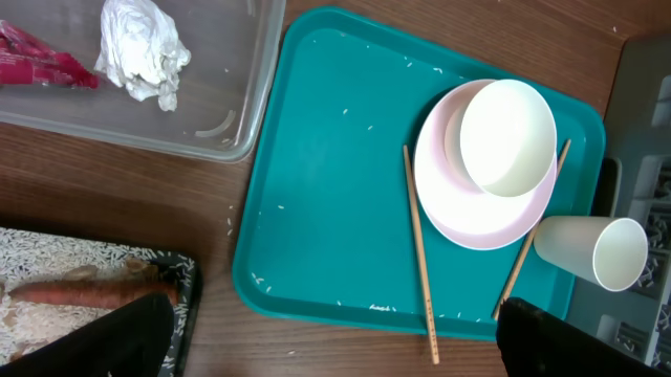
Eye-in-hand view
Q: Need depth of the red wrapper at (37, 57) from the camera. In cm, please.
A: Depth: 24.4 centimetres.
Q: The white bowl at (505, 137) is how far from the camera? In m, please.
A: The camera is 0.386 metres from the white bowl at (505, 137).
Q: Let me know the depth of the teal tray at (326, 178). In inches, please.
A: Its depth is about 13.6 inches.
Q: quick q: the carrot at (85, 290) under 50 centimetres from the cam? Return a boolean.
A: True
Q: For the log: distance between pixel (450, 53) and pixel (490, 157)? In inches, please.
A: Around 4.9 inches.
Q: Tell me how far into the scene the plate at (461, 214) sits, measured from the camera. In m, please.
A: Depth: 0.384 metres.
